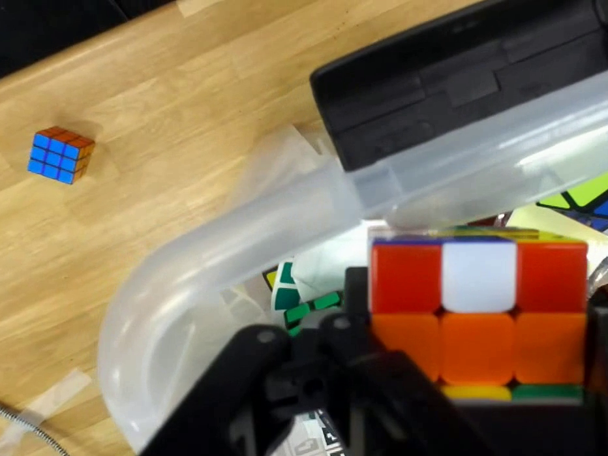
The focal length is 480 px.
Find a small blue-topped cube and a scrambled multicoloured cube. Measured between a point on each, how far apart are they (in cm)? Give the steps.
Small blue-topped cube: at (62, 149), depth ≈ 33.5 cm
Scrambled multicoloured cube: at (477, 289), depth ≈ 12.3 cm
Difference across the image ≈ 25.2 cm
Depth difference = 33.5 - 12.3 = 21.2 cm
Distance = √(difference across the image² + depth difference²) = √(25.2² + 21.2²) = 32.9 cm
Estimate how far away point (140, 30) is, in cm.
34.3
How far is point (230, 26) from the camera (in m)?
0.353
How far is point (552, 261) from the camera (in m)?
0.122
